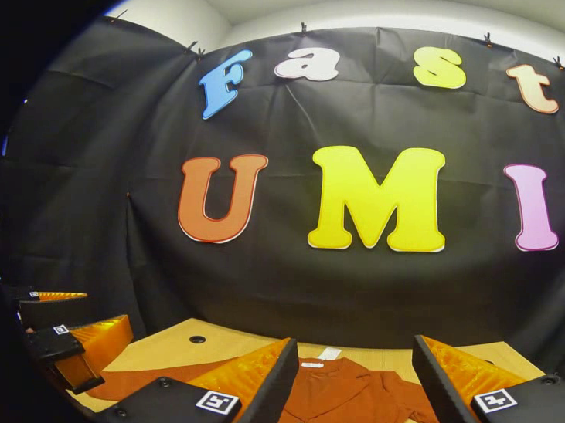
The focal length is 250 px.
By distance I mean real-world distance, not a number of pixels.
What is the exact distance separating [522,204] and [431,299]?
1.374ft

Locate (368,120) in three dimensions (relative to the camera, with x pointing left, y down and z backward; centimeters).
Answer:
(-22.9, -30.7, -64.4)

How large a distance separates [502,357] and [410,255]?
0.482 metres

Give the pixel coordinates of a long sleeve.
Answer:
(131, 385)

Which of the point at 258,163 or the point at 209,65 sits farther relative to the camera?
the point at 209,65

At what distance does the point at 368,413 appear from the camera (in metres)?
0.288

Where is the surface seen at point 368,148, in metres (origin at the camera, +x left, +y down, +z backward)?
(-0.222, -0.198, -0.625)

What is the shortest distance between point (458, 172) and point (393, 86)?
38.1 centimetres

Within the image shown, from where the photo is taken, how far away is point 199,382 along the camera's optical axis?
82 mm

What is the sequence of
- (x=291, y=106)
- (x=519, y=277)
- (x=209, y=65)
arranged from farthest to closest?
1. (x=209, y=65)
2. (x=291, y=106)
3. (x=519, y=277)

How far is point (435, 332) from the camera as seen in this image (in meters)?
0.523

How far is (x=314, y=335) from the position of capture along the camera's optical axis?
25.57 inches

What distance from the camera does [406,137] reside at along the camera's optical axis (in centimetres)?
60.1

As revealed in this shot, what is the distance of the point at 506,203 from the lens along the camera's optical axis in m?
0.473

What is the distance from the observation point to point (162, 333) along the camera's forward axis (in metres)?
0.657

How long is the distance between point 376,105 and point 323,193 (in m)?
0.352

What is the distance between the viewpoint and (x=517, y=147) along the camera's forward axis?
1.592 feet

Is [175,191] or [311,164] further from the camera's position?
[175,191]
